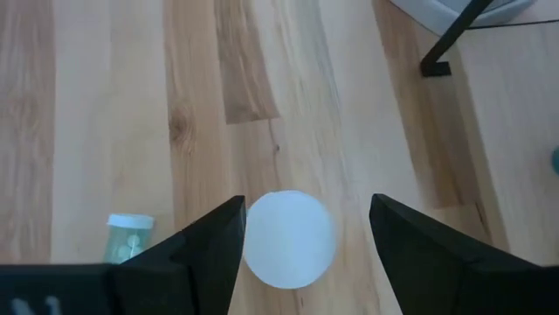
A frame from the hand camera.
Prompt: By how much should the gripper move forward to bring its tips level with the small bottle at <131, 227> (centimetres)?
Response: 5.5 centimetres from the fingertips.

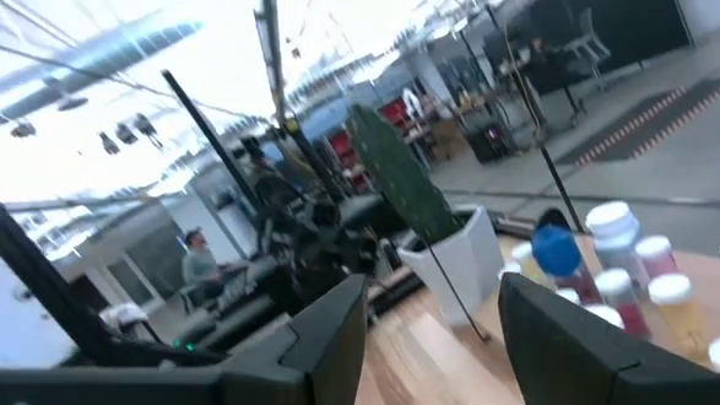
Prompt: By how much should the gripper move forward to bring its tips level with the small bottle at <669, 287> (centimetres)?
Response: 15.7 centimetres from the fingertips.

